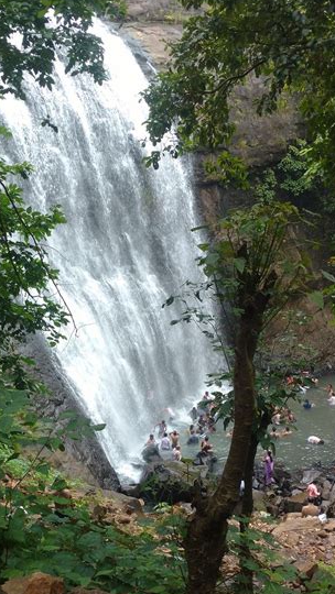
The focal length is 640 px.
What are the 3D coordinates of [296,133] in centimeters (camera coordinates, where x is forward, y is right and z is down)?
(2572, 501, -629)

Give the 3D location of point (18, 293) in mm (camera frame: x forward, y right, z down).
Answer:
(5712, -1342, -32)

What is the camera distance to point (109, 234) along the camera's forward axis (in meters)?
21.2

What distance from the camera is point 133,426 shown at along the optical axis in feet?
57.7

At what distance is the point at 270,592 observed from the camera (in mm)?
3503

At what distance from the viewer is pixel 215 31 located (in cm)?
626

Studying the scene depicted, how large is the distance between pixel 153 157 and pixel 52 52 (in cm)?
139

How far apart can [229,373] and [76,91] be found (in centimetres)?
1894

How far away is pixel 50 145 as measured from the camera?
1977cm

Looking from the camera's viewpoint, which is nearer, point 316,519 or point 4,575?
point 4,575

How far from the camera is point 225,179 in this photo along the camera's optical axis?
5713mm

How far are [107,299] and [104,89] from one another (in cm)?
805

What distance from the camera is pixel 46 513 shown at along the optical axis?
3.53 meters

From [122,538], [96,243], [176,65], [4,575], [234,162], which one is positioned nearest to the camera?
[4,575]

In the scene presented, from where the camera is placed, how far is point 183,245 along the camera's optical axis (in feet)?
78.7

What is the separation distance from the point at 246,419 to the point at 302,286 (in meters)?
0.79

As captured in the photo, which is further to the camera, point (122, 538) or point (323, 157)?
point (323, 157)

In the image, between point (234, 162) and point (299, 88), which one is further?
point (299, 88)

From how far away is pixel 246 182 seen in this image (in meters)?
5.78

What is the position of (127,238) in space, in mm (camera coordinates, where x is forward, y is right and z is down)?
(21787, -1367, -1964)

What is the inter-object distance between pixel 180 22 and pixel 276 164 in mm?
8112

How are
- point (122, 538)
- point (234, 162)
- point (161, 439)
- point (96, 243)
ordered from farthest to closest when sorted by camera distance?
point (96, 243), point (161, 439), point (234, 162), point (122, 538)

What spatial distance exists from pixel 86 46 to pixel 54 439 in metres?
5.27
